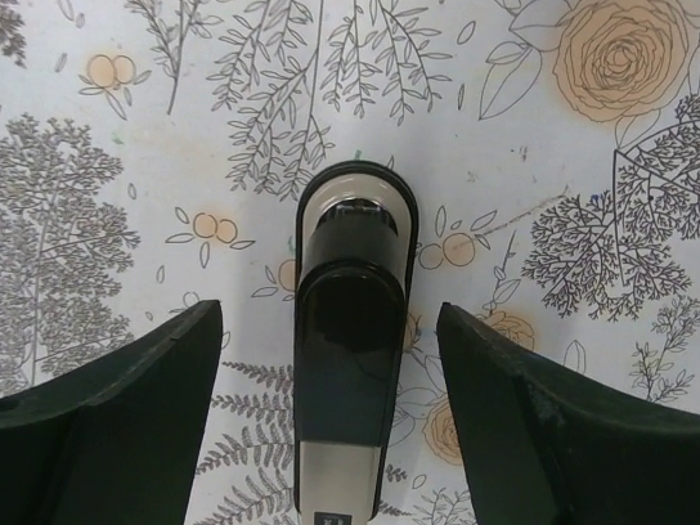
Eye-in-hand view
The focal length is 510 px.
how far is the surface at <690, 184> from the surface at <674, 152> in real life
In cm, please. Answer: That's roughly 1.3 cm.
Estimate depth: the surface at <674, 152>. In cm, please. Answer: I'd estimate 16.4 cm.
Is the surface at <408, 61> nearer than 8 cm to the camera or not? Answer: no
